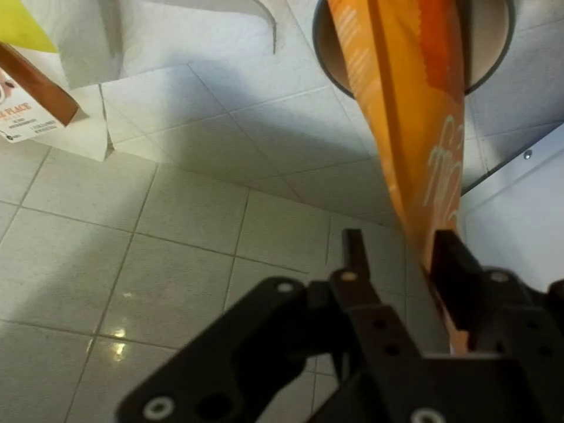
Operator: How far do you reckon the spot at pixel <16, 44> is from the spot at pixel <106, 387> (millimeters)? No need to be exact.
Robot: 298 millimeters
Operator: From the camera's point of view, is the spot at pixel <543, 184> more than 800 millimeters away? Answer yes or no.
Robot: No
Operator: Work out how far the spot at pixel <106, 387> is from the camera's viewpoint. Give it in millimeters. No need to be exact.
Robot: 405 millimeters
